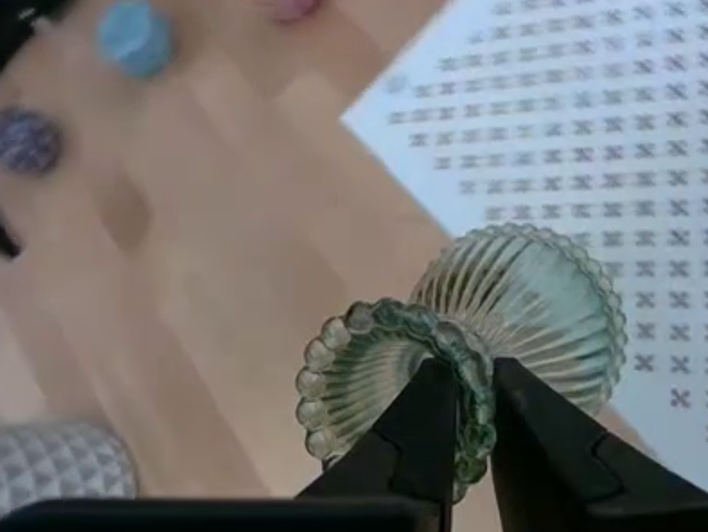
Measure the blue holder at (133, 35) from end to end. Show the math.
Real size ≈ 5.9 cm
Endpoints: (113, 61), (160, 14)
Size in pixels = √((160 - 113)² + (61 - 14)²) = 66 px
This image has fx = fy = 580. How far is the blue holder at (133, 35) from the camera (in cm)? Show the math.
Distance = focal length × real size / size in pixels = 580 × 5.9 / 66 = 51.8 cm
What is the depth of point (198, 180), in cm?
50.5
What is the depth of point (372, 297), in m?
0.428
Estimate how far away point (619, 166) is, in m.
0.231
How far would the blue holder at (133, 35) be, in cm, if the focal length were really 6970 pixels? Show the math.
Distance = focal length × real size / size in pixels = 6970 × 5.9 / 66 = 623.1 cm
